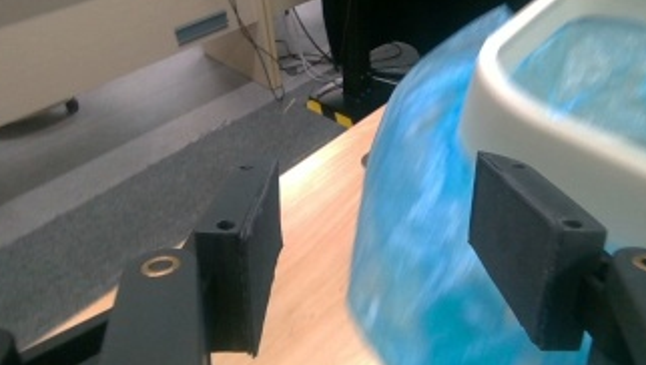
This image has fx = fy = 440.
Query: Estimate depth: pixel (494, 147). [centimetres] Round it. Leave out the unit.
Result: 15
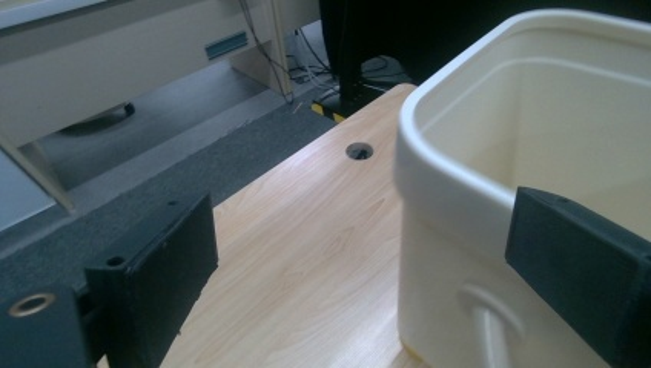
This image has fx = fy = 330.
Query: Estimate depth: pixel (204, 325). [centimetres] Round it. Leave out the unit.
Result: 39
